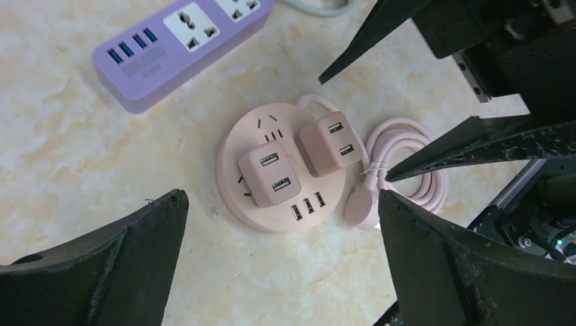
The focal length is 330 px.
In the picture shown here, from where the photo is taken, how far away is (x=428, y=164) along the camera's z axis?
20.9 centimetres

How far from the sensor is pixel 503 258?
0.247 ft

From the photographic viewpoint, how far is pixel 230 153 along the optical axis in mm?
254

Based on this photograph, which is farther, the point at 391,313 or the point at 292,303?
the point at 391,313

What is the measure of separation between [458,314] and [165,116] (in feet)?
0.809

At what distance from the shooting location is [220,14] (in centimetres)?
27.0

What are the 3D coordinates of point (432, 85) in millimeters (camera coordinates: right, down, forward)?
(172, -92, 390)

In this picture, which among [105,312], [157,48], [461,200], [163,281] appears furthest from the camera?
[461,200]

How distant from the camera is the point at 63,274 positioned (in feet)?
0.213

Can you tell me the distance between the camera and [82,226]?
9.10 inches

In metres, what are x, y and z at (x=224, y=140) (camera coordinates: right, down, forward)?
(-0.052, -0.019, 0.264)

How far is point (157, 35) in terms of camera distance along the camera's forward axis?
24.7 cm

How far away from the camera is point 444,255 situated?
0.296ft

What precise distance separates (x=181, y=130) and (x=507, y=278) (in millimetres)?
249

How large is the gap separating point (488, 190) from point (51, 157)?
1.449 feet

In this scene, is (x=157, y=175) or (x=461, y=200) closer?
(x=157, y=175)

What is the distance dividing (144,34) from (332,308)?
10.81 inches

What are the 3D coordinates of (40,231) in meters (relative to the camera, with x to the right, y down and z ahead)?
(-0.172, 0.048, 0.221)

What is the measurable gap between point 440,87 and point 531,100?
22.8 centimetres

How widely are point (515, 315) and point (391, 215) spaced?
0.069 metres

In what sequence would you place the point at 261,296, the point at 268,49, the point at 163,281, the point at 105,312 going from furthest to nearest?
the point at 268,49 → the point at 261,296 → the point at 163,281 → the point at 105,312

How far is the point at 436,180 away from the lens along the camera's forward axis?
0.351 metres

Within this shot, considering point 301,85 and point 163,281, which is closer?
point 163,281
